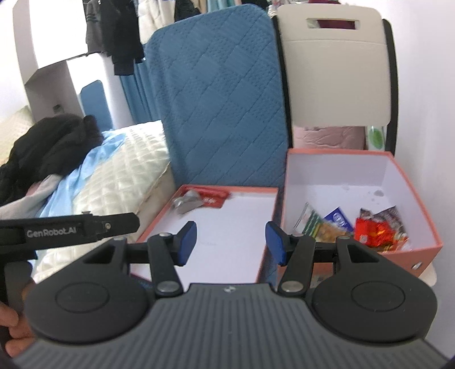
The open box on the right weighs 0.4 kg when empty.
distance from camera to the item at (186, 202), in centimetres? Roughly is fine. ~58 cm
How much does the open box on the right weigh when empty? 0.4 kg
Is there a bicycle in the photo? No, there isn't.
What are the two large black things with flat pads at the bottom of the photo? The gripper's jaws
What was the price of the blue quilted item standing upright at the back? The photo can't show what the blue quilted item cost.
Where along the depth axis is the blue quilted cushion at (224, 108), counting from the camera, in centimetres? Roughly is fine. ~51 cm
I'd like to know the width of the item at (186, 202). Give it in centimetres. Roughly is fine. ~5 cm
